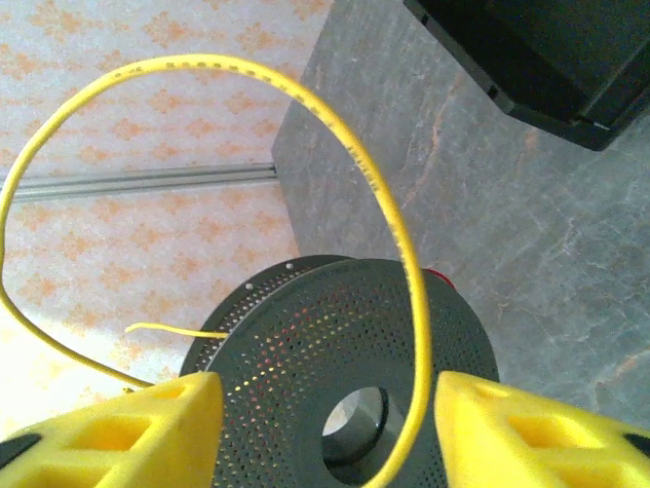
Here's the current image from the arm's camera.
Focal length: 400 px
Which of the spot at (142, 285) or the spot at (251, 217) is the shorter distance from the camera? Return JSON. -> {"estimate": "spot at (142, 285)"}
In this picture, how far from the camera is the spot at (156, 412), in inches? Return JSON. -> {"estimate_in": 2.9}
Compare the depth of the spot at (276, 165) and the spot at (361, 54). Which is farther? Return JSON. -> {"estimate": "spot at (276, 165)"}
